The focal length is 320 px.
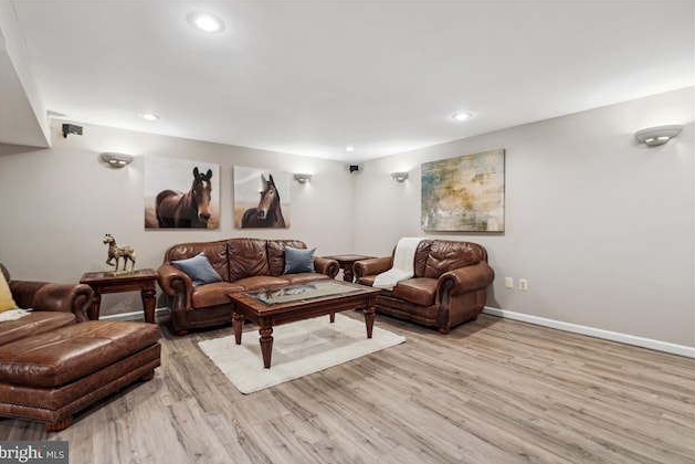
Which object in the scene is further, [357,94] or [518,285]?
[518,285]

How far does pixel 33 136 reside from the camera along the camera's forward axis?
298 cm

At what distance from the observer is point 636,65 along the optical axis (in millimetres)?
2385

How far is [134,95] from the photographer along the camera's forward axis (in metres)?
2.84

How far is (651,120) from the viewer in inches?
115

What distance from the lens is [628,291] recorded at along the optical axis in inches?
121

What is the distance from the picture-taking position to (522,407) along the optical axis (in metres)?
2.05

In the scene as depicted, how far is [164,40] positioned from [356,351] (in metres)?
2.76

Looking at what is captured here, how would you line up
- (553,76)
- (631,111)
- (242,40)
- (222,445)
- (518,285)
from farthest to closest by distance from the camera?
(518,285)
(631,111)
(553,76)
(242,40)
(222,445)

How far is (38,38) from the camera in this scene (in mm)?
1968

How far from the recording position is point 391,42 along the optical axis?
2.06 metres

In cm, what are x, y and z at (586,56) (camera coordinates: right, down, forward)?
(168, -123, 225)

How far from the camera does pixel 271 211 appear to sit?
4.91m

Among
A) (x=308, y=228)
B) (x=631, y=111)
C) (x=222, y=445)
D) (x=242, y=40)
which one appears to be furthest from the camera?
(x=308, y=228)

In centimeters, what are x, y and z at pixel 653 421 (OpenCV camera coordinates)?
(182, 113, 191)

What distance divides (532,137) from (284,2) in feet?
10.4

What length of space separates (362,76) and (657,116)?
2.72m

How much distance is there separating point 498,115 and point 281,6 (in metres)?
2.64

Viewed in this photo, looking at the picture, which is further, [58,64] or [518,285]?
[518,285]

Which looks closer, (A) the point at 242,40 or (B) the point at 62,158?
(A) the point at 242,40

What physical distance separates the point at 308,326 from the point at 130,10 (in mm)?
3016

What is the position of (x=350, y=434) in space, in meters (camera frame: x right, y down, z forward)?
(0.02, 1.13, 1.78)

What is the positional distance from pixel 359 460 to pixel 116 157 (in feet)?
12.7
